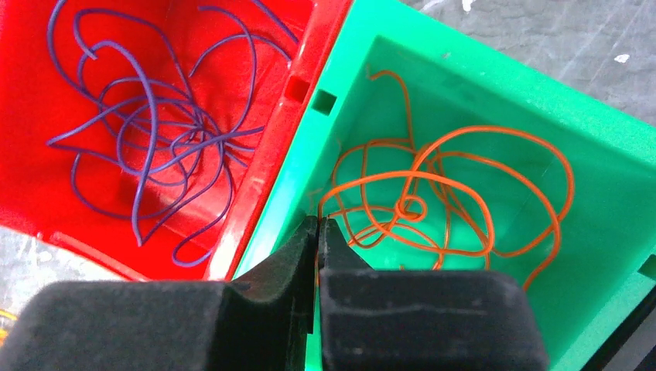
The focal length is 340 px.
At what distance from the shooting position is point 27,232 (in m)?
0.169

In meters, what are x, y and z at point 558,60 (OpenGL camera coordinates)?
(0.109, 0.060, -0.161)

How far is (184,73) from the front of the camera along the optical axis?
0.617 ft

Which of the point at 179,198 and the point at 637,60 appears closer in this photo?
the point at 637,60

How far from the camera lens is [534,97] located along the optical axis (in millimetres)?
95

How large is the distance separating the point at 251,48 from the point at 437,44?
0.107m

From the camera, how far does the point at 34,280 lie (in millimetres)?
244

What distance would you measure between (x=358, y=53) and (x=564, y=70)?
0.123 metres

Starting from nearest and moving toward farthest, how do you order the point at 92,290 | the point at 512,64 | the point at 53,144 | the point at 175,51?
the point at 92,290 < the point at 512,64 < the point at 53,144 < the point at 175,51

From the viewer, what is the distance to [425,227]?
18.6 centimetres

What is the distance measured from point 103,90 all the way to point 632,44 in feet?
0.828

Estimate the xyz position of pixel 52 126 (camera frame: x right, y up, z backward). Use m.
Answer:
(-0.128, 0.026, -0.151)

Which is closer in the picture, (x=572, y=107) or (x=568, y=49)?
(x=572, y=107)

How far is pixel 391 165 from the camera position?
0.597 ft

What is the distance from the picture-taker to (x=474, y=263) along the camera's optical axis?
0.185 metres

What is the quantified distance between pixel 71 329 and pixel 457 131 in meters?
0.134

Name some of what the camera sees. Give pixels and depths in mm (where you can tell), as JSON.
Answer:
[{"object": "green bin", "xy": [465, 86]}, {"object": "red bin", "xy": [288, 116], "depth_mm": 108}, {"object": "orange cable", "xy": [410, 207]}]

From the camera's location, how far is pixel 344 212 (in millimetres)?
188
